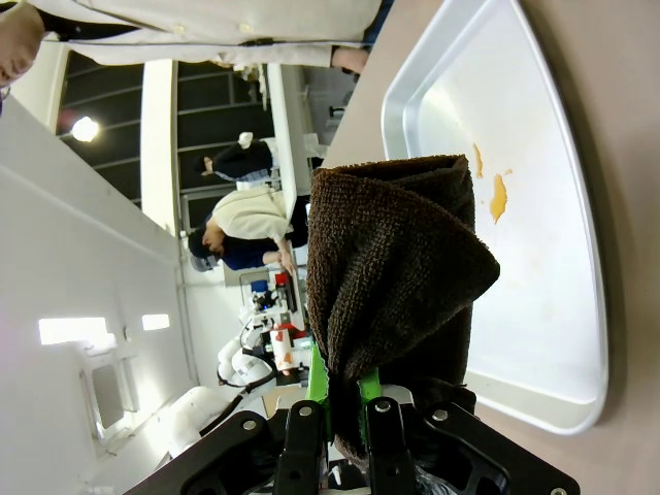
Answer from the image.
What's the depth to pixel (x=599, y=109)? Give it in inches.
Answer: That's 6.9 inches.
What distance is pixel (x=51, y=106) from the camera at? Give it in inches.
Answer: It's about 172.0 inches away.
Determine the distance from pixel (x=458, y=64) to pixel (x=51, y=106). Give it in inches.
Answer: ~250.7 inches
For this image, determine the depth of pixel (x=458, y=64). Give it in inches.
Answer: 12.5 inches or so.
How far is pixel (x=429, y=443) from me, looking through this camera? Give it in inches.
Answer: Its depth is about 4.0 inches.
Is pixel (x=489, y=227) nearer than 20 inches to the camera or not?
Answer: yep
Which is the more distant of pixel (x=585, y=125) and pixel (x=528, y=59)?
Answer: pixel (x=528, y=59)
